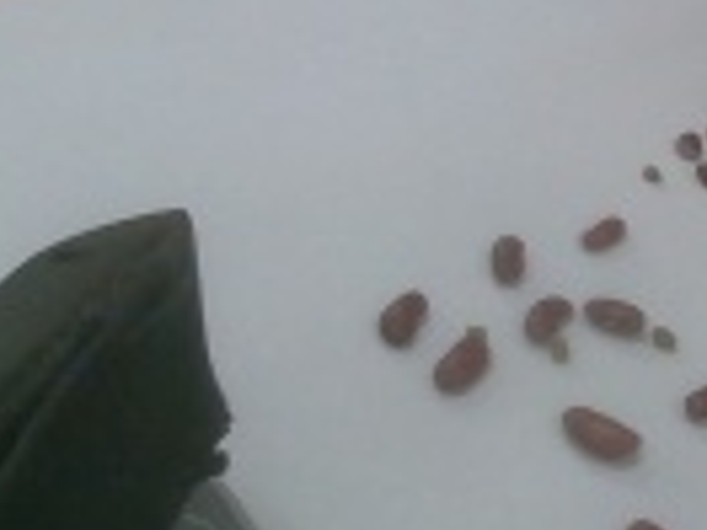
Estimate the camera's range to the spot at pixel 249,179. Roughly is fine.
Its depth is about 32 cm.
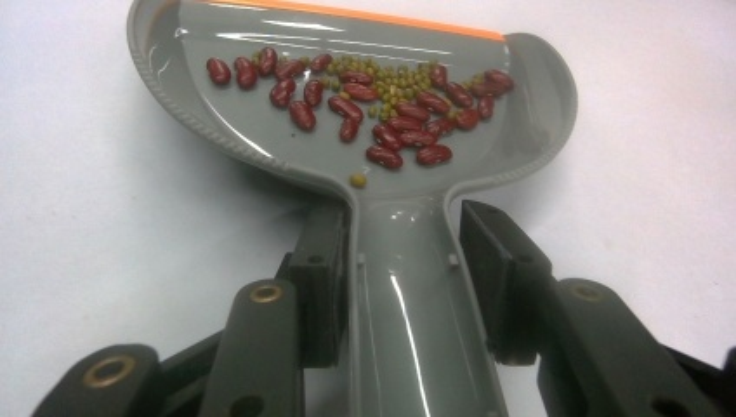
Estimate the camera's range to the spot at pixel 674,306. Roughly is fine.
Its depth is about 14 cm.
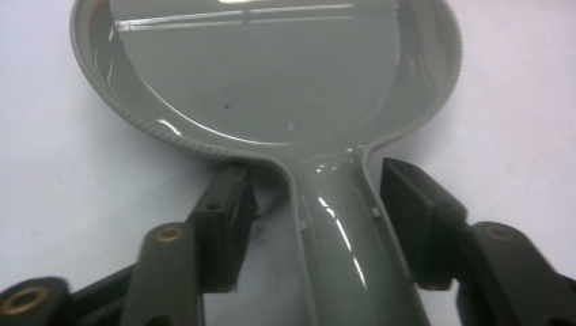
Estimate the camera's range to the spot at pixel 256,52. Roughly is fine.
Its depth is about 18 cm.
